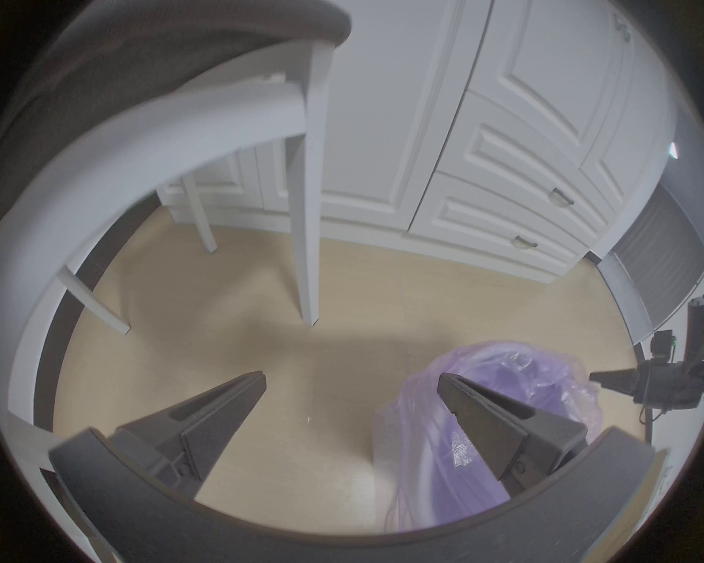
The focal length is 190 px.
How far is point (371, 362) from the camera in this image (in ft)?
1.210

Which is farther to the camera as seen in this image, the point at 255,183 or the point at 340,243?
the point at 340,243

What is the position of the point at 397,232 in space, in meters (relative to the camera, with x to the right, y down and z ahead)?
(0.129, -0.143, 0.522)

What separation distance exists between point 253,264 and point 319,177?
0.386 meters

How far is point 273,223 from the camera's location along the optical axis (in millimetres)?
530

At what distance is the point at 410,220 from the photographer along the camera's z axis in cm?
47.6

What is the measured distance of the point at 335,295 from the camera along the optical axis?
454 millimetres

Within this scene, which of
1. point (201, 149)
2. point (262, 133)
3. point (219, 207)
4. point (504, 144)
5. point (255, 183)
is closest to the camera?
point (201, 149)

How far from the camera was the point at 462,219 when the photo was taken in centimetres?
45.3

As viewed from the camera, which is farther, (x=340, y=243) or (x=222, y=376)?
(x=340, y=243)

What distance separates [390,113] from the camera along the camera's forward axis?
0.281 m

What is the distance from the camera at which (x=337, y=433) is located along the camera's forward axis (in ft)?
0.918

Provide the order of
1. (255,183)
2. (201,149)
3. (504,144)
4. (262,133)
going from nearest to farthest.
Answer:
(201,149), (262,133), (504,144), (255,183)

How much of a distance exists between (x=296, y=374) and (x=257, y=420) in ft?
0.368

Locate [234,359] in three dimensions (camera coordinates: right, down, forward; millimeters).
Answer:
(-232, 154, 325)

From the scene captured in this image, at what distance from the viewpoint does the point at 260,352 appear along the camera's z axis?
0.345 meters

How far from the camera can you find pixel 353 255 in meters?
0.543

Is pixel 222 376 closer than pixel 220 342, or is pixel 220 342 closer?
pixel 222 376

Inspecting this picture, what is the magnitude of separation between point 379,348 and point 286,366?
0.194m

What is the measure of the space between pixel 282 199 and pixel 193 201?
0.223 metres

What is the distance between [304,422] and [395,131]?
1.869 ft

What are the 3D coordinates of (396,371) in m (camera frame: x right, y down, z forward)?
(0.092, 0.183, 0.364)

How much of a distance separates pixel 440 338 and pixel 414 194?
35.3 cm
